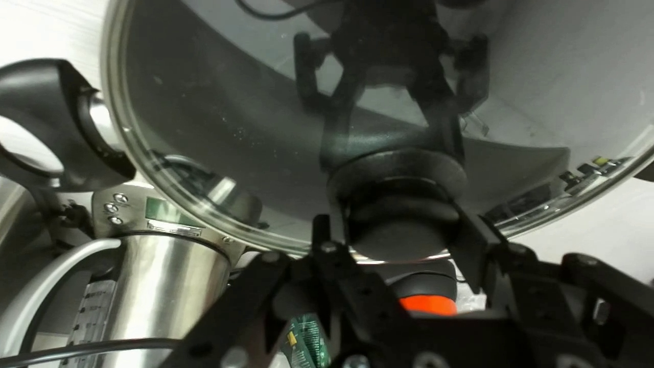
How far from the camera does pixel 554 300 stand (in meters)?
0.09

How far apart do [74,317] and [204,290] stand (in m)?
0.12

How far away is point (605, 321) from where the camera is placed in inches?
4.63

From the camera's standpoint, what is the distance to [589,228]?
0.51 meters

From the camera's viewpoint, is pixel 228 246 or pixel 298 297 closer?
pixel 298 297

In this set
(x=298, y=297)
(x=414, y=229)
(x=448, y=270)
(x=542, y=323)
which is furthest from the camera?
(x=448, y=270)

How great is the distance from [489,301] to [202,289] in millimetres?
345

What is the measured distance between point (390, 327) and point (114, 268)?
38.1 centimetres

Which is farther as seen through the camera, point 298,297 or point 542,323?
point 298,297

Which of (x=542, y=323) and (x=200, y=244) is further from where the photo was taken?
(x=200, y=244)

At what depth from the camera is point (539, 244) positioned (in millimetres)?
546

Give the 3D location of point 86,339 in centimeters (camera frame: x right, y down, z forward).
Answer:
(-22.3, 14.3, 34.7)

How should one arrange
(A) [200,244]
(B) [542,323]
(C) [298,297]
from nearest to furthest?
(B) [542,323] → (C) [298,297] → (A) [200,244]

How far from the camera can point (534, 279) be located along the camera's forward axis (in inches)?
4.05

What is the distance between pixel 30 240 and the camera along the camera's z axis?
36.6 cm

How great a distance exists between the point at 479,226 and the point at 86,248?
1.210 feet

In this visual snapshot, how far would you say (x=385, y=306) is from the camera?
91 millimetres

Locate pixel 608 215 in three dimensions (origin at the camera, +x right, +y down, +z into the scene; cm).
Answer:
(36.1, 3.9, 48.2)

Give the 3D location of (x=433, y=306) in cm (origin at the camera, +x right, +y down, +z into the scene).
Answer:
(14.2, 16.3, 50.2)

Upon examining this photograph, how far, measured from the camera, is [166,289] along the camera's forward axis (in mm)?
386

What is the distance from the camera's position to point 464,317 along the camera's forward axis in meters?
0.10

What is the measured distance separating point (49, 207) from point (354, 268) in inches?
16.16

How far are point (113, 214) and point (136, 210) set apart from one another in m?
0.03
